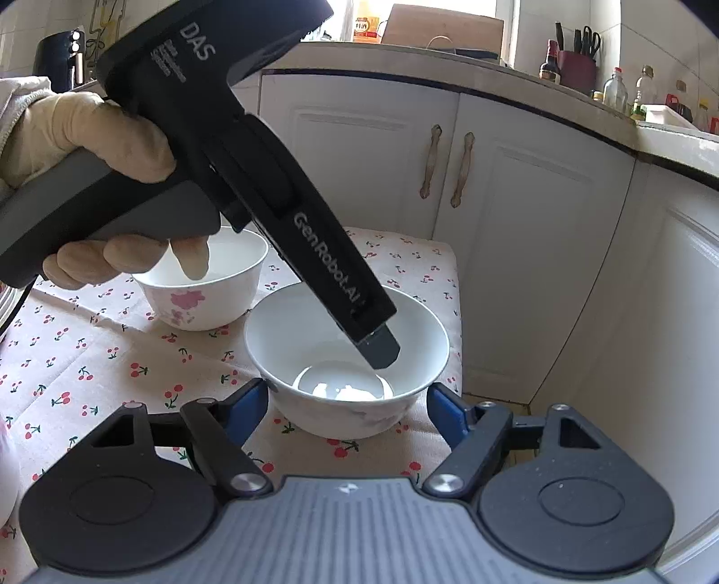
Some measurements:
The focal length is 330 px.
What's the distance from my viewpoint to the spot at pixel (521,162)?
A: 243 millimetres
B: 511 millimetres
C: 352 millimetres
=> B
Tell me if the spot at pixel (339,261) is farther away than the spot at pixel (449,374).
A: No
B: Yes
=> A
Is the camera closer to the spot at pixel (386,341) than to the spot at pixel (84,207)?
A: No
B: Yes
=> A
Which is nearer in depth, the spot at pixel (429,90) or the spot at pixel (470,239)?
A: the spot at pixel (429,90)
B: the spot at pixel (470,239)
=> A
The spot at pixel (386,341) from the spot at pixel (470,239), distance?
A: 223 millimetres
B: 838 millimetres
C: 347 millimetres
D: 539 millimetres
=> D
